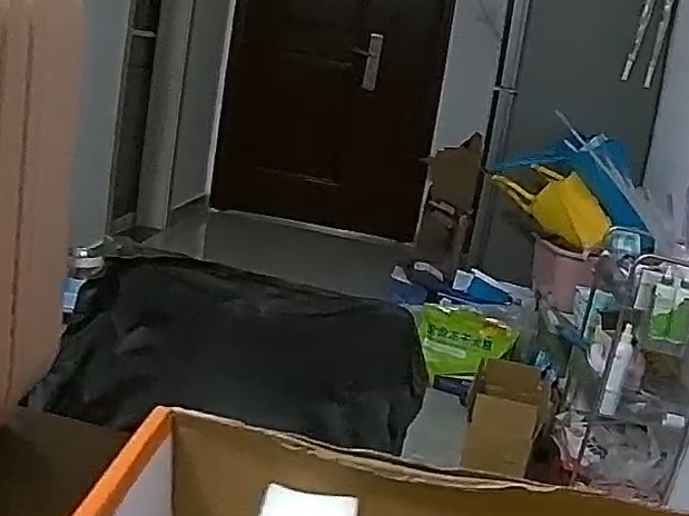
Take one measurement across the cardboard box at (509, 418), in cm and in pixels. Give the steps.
Actual size: about 19.0 cm
Edge pixels: (467, 411), (543, 424)
Size in pixels = sqrt((543 - 467)^2 + (424 - 411)^2) = 77 px
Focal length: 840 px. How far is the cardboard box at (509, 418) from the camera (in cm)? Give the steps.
Distance from the camera = focal length * actual size / size in pixels = 840 * 19.0 / 77 = 207.3 cm
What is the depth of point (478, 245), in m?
2.85
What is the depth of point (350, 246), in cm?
445.3
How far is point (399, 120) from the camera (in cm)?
444.1
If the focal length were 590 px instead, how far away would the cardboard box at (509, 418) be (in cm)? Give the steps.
Distance from the camera = focal length * actual size / size in pixels = 590 * 19.0 / 77 = 145.6 cm
